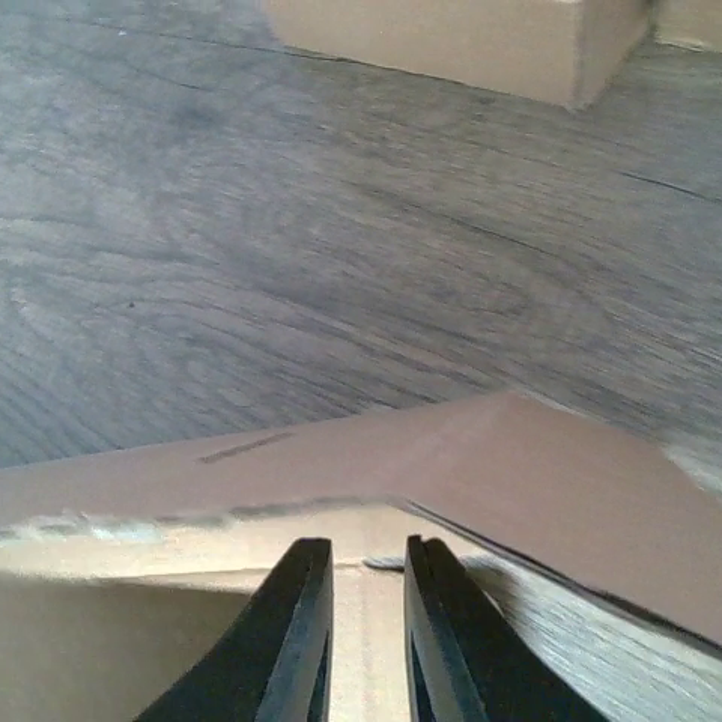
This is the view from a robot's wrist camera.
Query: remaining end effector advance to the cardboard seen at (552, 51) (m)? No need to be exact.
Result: 0.20 meters
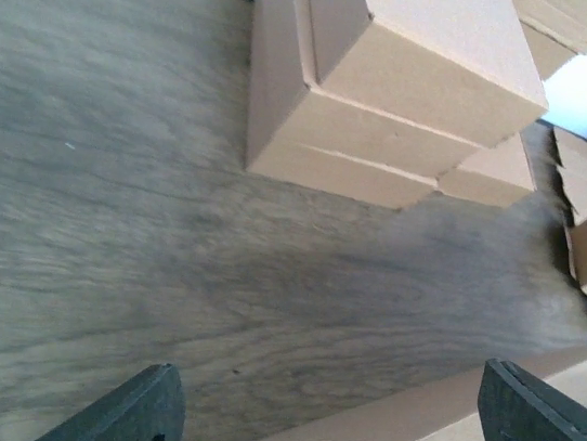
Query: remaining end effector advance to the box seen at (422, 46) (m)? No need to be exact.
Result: 0.22 meters
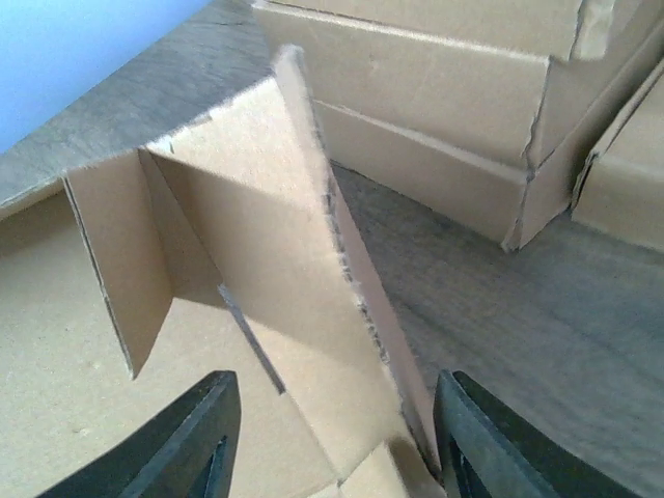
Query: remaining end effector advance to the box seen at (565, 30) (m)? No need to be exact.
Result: 0.09 meters
